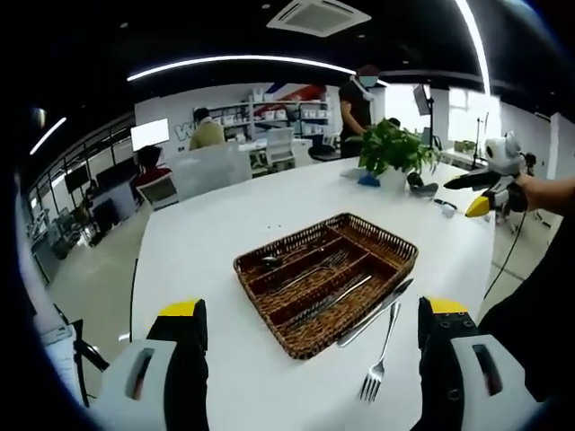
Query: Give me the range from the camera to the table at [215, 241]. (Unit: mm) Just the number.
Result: 537
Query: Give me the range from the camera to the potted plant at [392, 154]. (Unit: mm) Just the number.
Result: 688
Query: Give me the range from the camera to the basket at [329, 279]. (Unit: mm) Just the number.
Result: 338
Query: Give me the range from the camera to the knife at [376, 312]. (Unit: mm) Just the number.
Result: 306
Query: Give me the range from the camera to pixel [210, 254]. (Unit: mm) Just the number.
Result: 482
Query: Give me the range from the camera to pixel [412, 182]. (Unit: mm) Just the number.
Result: 785
